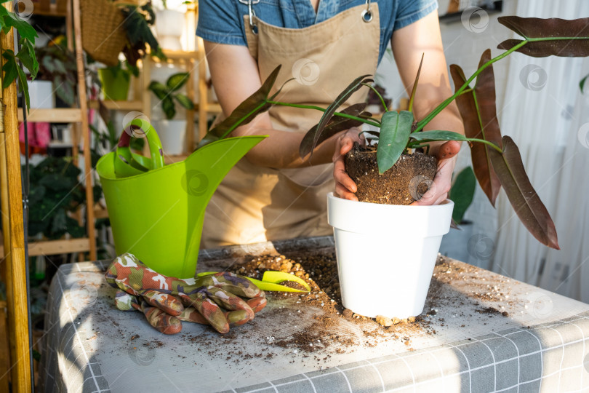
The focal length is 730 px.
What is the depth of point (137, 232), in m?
1.113
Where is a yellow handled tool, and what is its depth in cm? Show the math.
Pixel: (273, 280)
Edges: (196, 274), (308, 284)
Size in the image = √((308 − 196)² + (284 − 274)²) = 112 px
True size ≈ 18.2 cm
Depth = focal length × true size / size in the image = 730 × 18.2 / 112 = 118.6 cm
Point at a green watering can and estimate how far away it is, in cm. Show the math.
Pixel: (164, 197)
Edges: (131, 252), (217, 140)
Size in the image = √((217 − 131)² + (252 − 140)²) = 141 px
True size ≈ 21.5 cm
Depth = focal length × true size / size in the image = 730 × 21.5 / 141 = 111.3 cm
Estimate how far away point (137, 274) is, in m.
1.052
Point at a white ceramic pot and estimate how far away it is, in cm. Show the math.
Pixel: (387, 254)
Edges: (378, 314), (393, 204)
Size in the image = √((393 − 378)² + (314 − 204)²) = 111 px
True size ≈ 15.3 cm
Depth = focal length × true size / size in the image = 730 × 15.3 / 111 = 100.6 cm
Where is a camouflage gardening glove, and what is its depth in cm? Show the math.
Pixel: (184, 297)
Edges: (107, 281), (261, 308)
Size in the image = √((261 − 107)² + (308 − 281)²) = 156 px
True size ≈ 22.5 cm
Depth = focal length × true size / size in the image = 730 × 22.5 / 156 = 105.3 cm
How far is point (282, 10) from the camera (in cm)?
149.5
